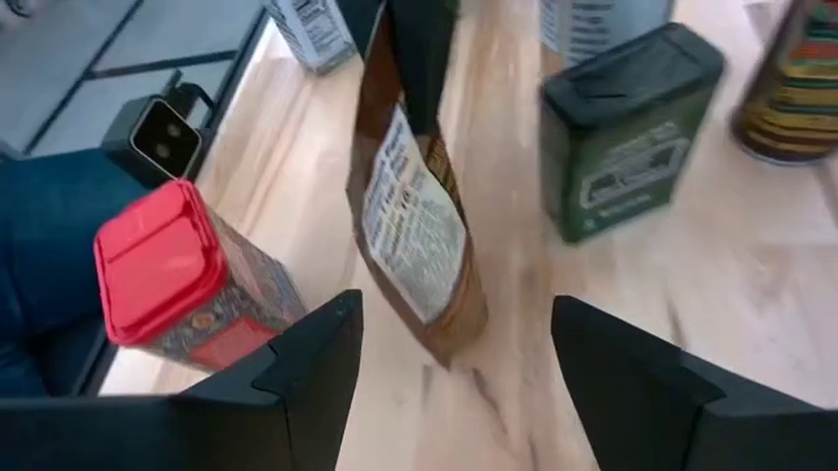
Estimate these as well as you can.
<question>Sliding the red tin at x=177, y=280 straight sideways out of the frame, which way is the shorter trip, left or right?</question>
<answer>Left.</answer>
<question>If you swept your gaze across the photo from one side edge to the other, which edge, right or left, should you start from to reach the green tin at x=629, y=131 as late as possible?</question>
<answer>Left.</answer>
<question>Compared with the spot now at the image centre, does the red tin at x=177, y=280 slip out of the picture earlier or later when the camera turns right?</question>
<answer>Earlier.</answer>
